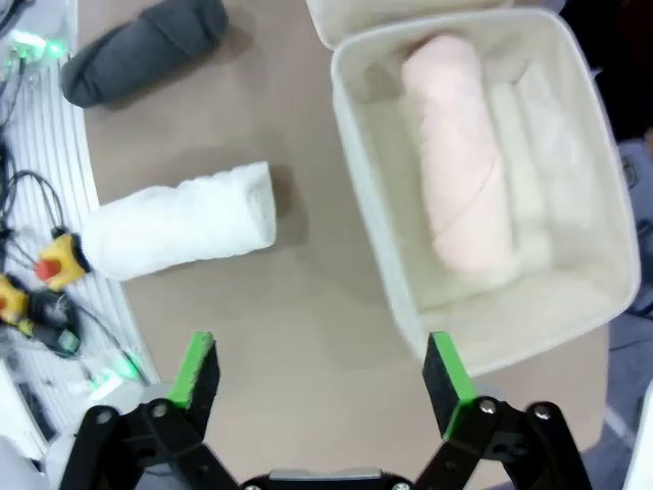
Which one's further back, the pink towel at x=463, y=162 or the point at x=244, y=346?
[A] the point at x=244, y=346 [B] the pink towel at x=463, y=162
A
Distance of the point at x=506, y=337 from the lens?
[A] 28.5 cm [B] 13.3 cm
A
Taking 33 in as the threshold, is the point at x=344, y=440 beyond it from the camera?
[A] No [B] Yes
A
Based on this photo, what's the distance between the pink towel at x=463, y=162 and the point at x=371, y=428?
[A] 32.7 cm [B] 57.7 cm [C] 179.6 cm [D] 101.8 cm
A
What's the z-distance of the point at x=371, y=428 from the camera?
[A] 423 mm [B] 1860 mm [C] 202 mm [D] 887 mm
A
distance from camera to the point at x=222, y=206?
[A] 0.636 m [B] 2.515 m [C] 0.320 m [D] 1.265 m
C
